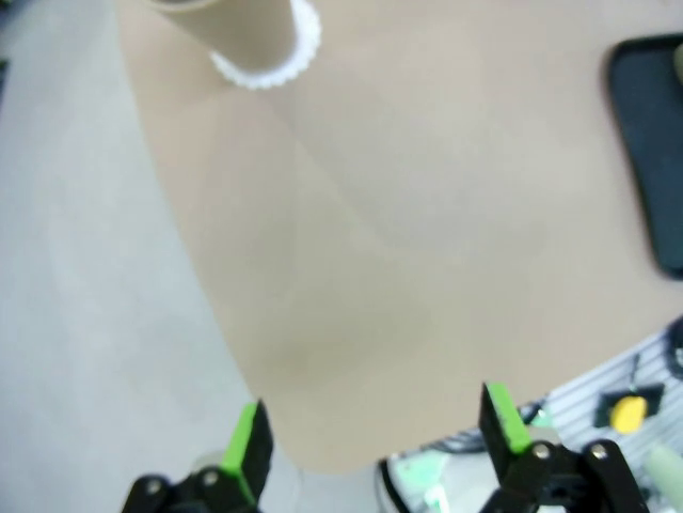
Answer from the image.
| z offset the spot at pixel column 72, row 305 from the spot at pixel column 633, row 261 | 17.1 inches |
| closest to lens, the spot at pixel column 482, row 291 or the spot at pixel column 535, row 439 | the spot at pixel column 535, row 439 |
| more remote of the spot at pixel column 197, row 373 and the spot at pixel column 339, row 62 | the spot at pixel column 197, row 373 |
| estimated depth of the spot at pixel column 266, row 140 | 12.3 inches |
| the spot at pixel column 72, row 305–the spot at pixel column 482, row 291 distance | 34.0 inches |
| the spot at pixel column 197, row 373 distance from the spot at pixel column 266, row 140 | 23.1 inches |
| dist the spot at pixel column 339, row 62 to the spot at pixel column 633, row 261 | 13.4 inches |
